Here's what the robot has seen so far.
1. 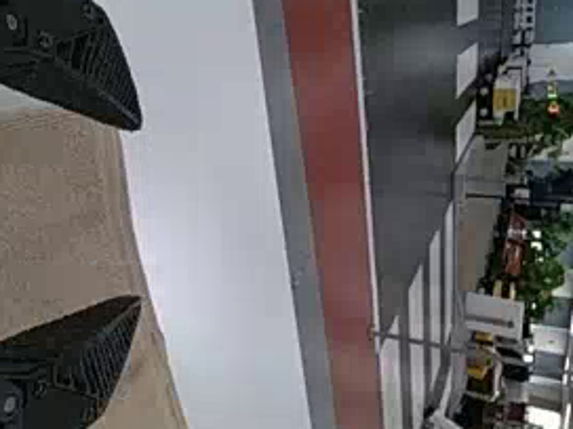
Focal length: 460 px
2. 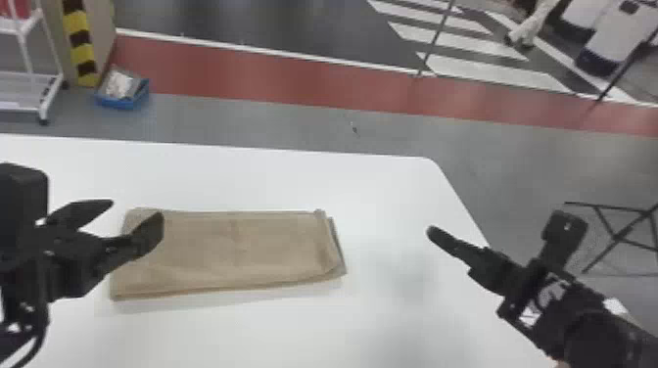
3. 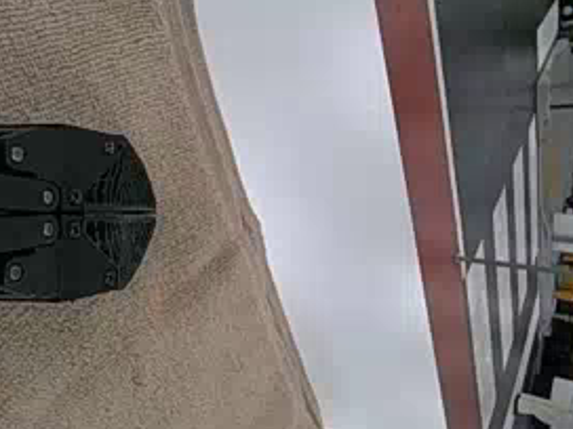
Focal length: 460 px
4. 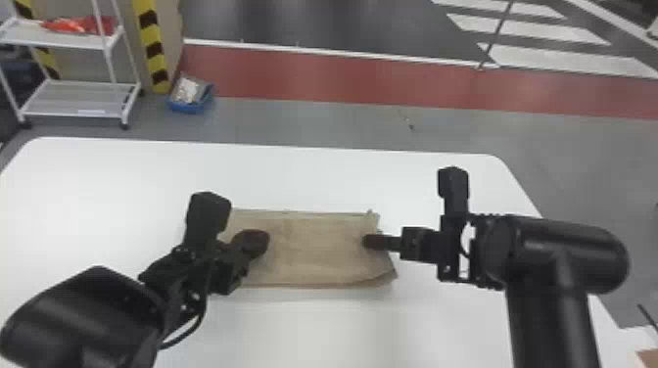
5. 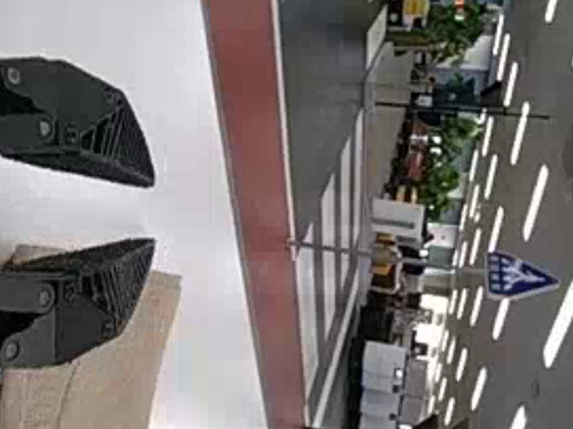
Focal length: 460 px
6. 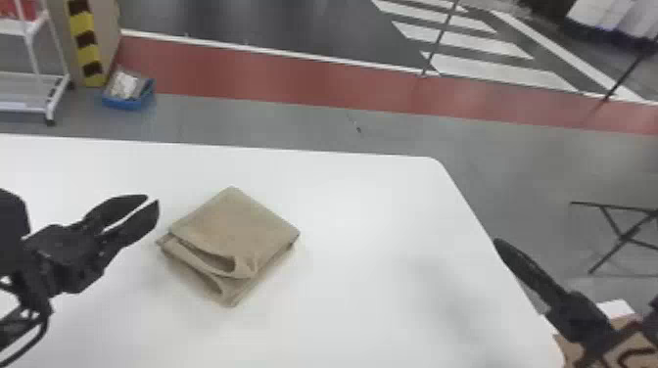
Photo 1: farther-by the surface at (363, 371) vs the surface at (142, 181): 3.23 m
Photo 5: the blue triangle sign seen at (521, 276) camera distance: 3.13 m
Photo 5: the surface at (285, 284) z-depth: 4.05 m
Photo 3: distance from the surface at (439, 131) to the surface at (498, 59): 1.69 m
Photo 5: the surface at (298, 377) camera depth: 4.85 m
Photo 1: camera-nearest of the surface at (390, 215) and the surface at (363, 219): the surface at (363, 219)
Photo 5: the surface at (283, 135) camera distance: 3.47 m
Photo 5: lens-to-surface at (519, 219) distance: 7.73 m
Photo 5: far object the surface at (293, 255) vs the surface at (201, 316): the surface at (293, 255)
